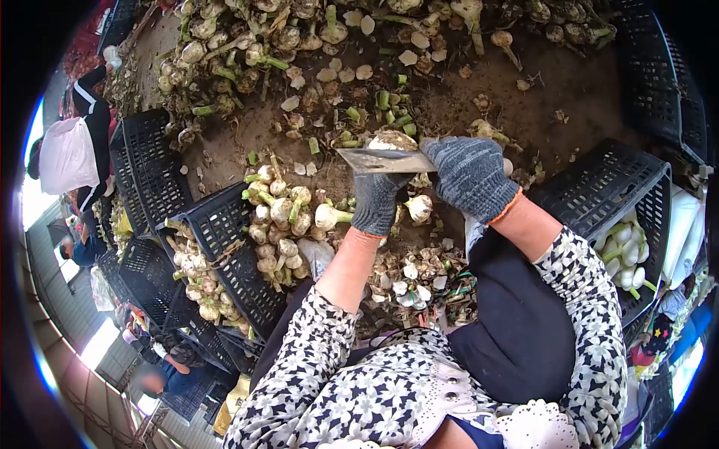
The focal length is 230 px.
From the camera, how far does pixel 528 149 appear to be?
40.1cm

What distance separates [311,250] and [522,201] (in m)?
0.50

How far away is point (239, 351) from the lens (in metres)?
0.88

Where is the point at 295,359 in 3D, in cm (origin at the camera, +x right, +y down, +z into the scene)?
(-9.1, 15.3, 22.1)

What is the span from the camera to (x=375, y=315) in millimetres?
714

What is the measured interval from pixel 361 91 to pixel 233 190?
0.41 meters

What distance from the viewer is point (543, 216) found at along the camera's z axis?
0.20 meters

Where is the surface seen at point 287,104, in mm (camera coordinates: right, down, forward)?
(-204, -281, 449)

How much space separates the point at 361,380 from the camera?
201mm

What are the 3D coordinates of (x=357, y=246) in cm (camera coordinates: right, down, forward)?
(-2.1, 2.4, 27.8)

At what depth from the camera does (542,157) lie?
0.40 metres

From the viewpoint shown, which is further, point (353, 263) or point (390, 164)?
point (353, 263)

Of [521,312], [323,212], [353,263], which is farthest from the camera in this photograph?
[323,212]

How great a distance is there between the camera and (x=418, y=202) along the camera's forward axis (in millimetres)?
457

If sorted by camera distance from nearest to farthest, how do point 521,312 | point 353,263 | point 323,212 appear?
1. point 521,312
2. point 353,263
3. point 323,212

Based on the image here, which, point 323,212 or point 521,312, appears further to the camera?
point 323,212

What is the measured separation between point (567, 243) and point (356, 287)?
0.880 ft

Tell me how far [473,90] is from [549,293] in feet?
1.28

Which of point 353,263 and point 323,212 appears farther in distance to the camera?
point 323,212

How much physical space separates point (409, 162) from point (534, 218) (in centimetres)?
14.6

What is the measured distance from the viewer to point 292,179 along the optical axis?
550mm

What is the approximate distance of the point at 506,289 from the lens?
0.24 metres

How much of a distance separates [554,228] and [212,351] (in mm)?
1819
